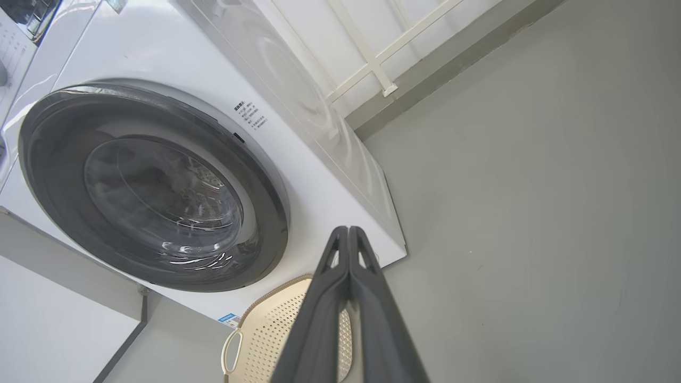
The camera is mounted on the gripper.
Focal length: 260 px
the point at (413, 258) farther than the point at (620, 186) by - 18.1 cm
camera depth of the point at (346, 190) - 48.5 cm
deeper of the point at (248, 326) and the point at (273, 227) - the point at (248, 326)
